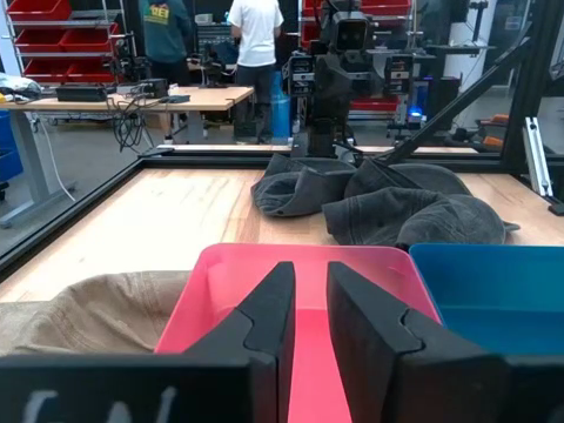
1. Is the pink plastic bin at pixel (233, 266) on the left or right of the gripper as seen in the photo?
Should be left.
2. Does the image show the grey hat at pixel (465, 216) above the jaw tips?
Yes.
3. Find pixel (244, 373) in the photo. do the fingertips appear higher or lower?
The fingertips are higher in the photo.
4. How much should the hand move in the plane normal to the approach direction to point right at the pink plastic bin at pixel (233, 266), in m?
In the gripper frame, pointing the fingers straight at the pink plastic bin at pixel (233, 266) calls for a shift of 0.053 m left and 0.114 m down.
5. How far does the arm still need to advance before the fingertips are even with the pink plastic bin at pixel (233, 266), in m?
Something like 0.230 m.
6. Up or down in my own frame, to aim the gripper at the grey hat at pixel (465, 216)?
For pointing at the grey hat at pixel (465, 216), the required vertical shift in gripper coordinates is down.
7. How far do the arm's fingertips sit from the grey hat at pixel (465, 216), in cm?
About 34.5 cm from the grey hat at pixel (465, 216).
